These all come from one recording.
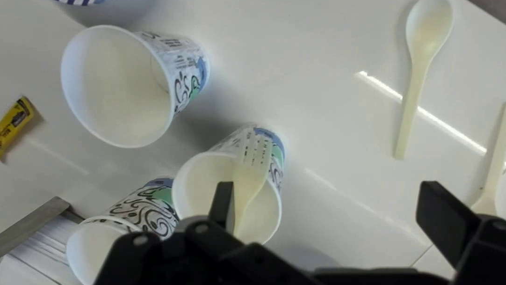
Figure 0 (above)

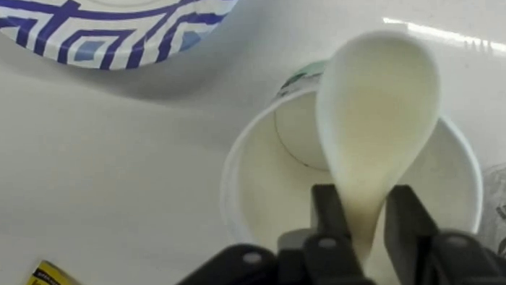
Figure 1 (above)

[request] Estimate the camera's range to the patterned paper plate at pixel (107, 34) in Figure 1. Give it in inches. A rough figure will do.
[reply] 10
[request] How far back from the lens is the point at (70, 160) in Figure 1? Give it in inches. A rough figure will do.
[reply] 12
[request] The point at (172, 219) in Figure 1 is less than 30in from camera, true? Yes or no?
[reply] Yes
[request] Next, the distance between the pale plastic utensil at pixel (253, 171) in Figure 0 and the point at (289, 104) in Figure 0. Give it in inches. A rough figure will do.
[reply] 5
